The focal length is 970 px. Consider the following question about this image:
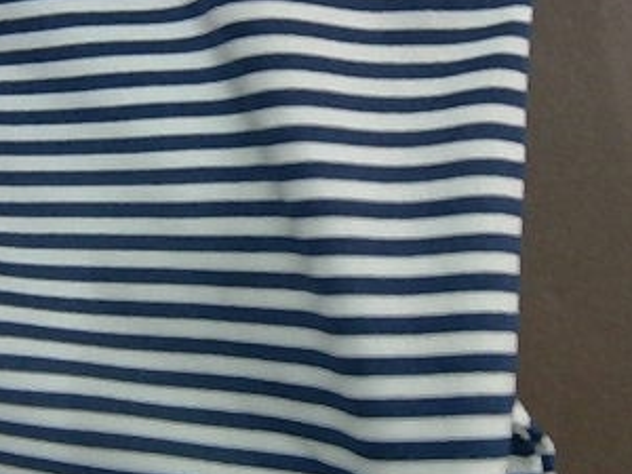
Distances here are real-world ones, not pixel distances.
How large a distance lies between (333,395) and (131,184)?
0.057 metres

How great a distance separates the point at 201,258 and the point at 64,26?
54mm

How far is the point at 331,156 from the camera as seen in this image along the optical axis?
6.49 inches

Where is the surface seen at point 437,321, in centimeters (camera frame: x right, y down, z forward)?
(1.9, 1.3, 15.6)

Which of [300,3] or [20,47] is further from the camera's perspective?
[20,47]

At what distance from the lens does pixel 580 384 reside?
17.4 cm

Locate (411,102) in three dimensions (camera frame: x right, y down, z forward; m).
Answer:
(0.017, -0.023, 0.166)

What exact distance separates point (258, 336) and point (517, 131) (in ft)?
0.188

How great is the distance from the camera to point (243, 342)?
17.4 centimetres

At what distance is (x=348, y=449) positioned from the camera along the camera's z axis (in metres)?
0.162

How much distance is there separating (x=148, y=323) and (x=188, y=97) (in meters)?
0.042

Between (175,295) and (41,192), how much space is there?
0.116ft

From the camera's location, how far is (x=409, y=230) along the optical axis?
160mm

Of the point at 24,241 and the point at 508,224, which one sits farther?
the point at 24,241

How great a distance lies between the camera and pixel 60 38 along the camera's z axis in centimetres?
19.0

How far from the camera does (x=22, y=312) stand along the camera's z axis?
187 mm

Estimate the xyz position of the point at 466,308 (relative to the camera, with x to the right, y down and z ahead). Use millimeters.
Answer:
(24, 11, 155)

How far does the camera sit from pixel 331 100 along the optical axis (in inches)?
6.58

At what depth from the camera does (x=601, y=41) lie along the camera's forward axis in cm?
17.2

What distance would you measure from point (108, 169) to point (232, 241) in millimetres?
30
